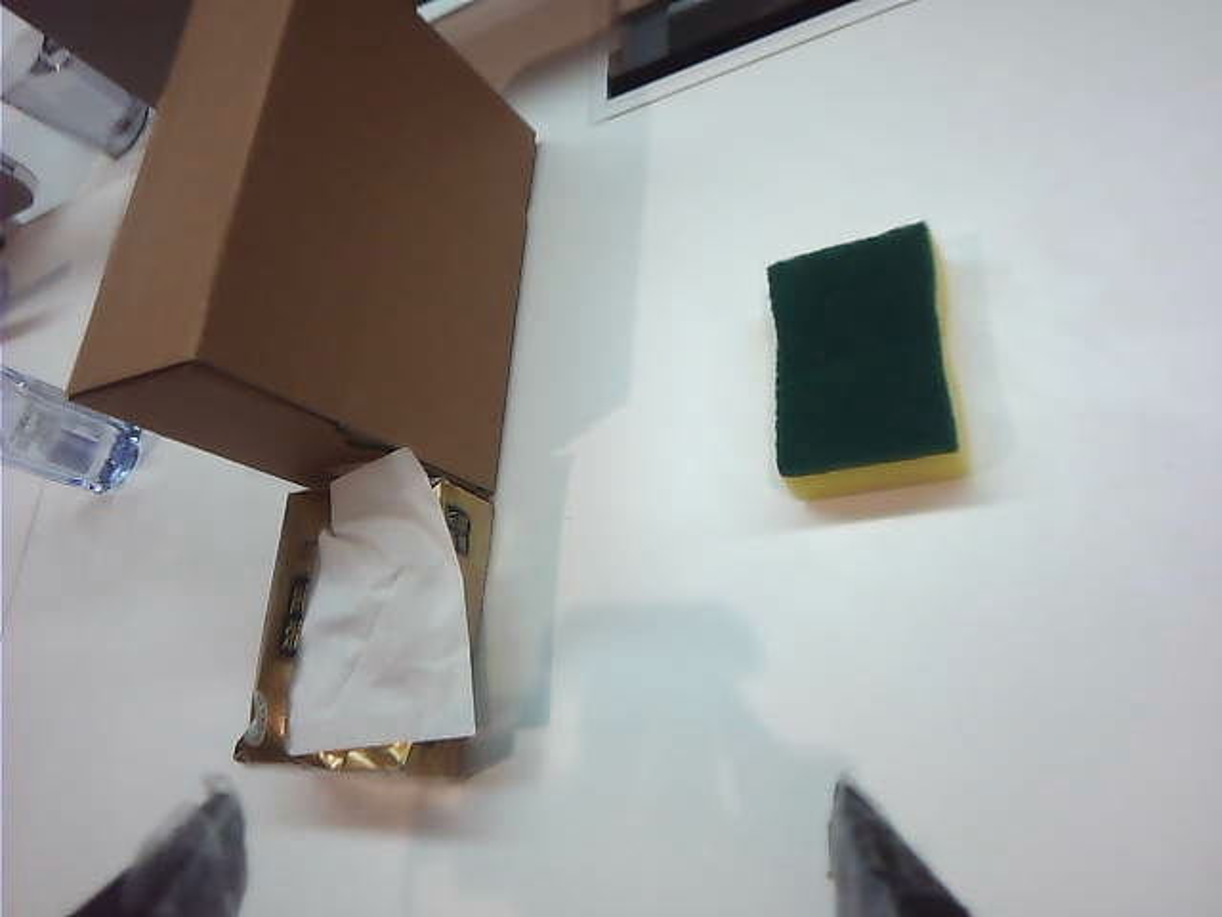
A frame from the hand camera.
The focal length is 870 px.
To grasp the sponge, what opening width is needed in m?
Looks like 0.067m.
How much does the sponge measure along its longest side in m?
close to 0.107m
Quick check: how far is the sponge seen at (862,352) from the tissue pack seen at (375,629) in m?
About 0.244m.
